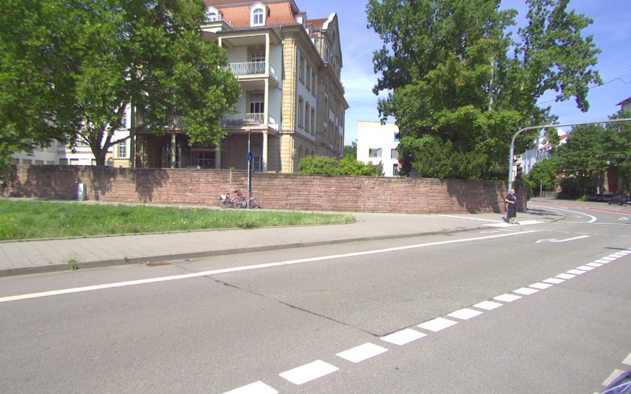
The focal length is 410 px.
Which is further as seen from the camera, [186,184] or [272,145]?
[272,145]

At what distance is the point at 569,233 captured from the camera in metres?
17.6

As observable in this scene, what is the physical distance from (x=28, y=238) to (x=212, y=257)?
4545 millimetres

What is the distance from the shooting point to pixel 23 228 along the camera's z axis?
10476 millimetres

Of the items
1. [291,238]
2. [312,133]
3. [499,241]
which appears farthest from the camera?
[312,133]

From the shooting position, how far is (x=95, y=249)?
28.7ft

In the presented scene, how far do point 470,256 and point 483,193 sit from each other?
71.1 feet

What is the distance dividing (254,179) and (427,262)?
56.3 feet

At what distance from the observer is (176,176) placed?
83.6 feet

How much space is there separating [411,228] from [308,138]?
1080 inches

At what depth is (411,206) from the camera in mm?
27114

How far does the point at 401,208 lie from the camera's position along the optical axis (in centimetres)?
2682

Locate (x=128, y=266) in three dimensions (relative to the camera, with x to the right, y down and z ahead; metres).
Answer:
(-3.69, 1.33, 7.83)

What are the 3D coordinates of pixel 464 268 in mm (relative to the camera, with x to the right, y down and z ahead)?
(3050, 1416, 8702)

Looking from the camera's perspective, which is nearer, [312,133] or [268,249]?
[268,249]

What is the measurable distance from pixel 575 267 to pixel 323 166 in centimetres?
1738

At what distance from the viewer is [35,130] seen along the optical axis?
28.1 metres

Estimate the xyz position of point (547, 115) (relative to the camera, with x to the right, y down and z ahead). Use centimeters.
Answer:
(1537, -522, 2850)

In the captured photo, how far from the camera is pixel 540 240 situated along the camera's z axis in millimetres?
14370

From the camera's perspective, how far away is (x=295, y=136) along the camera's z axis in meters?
37.7

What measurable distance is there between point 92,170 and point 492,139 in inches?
1051

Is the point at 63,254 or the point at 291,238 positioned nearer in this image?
the point at 63,254

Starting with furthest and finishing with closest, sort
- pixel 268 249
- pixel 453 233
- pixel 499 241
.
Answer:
pixel 453 233
pixel 499 241
pixel 268 249
